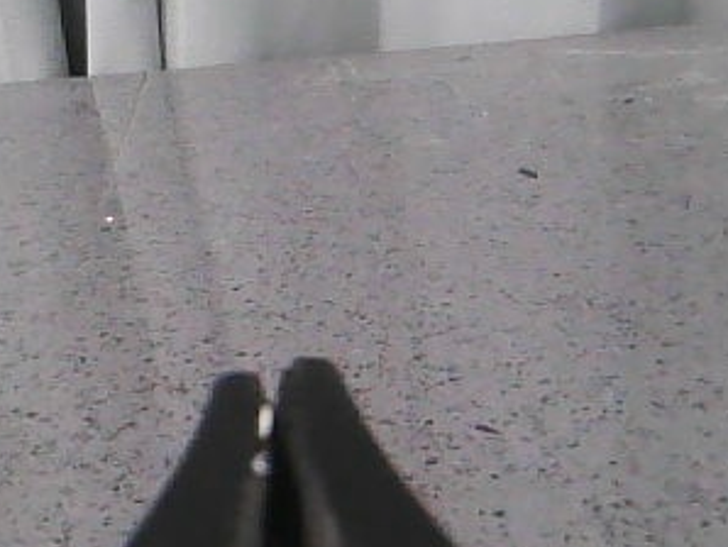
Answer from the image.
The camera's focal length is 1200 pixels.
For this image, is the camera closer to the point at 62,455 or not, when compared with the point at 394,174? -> Yes.
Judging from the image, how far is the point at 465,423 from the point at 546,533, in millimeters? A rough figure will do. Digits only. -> 46
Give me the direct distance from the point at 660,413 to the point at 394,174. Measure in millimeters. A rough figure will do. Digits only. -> 188
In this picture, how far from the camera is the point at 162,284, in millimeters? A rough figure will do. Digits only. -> 404
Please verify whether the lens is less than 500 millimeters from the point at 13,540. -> Yes.
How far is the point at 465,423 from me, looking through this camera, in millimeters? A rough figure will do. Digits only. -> 321
